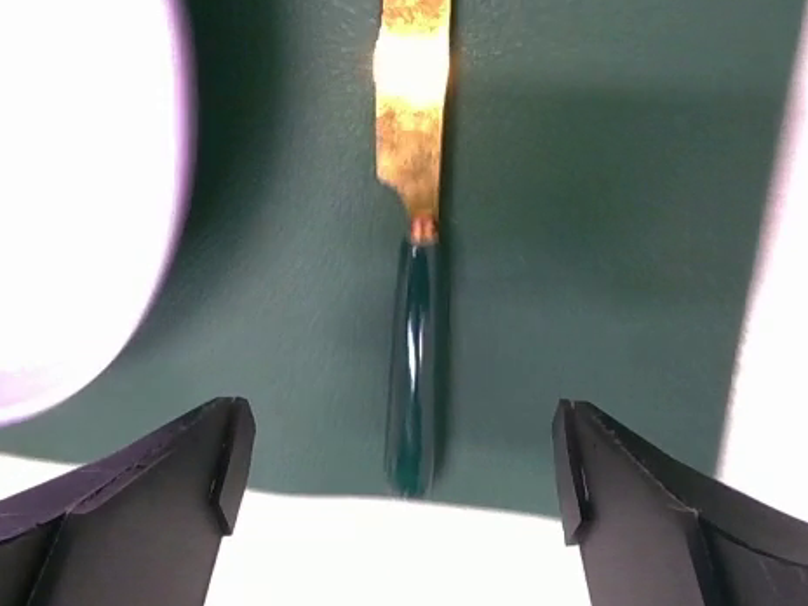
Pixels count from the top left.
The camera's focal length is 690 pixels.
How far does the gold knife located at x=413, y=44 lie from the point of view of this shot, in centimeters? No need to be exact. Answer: approximately 15 cm
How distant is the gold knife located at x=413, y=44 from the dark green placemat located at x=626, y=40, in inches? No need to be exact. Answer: approximately 2 in
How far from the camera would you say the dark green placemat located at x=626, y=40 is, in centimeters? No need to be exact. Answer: approximately 14 cm
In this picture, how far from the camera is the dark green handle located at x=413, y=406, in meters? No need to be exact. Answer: approximately 0.19 m
